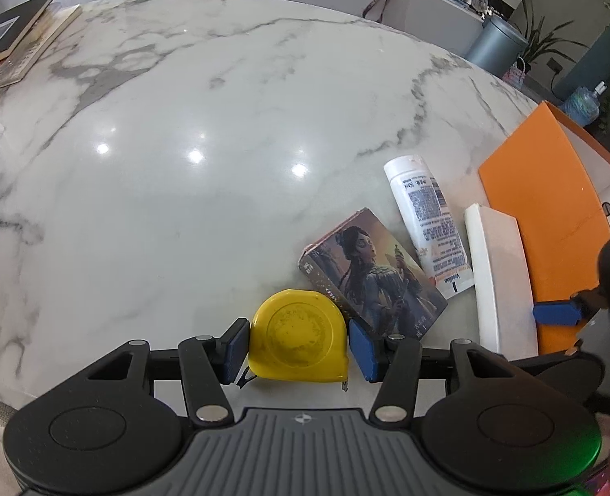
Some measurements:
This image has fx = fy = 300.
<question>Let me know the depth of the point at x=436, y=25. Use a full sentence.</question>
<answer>The estimated depth of the point at x=436, y=25 from the camera is 1.261 meters.</answer>
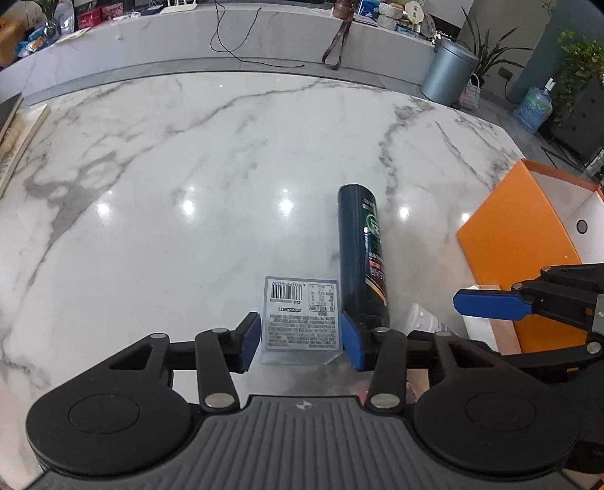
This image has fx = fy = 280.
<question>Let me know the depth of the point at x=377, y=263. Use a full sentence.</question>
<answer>The estimated depth of the point at x=377, y=263 from the camera is 0.203 meters.</answer>
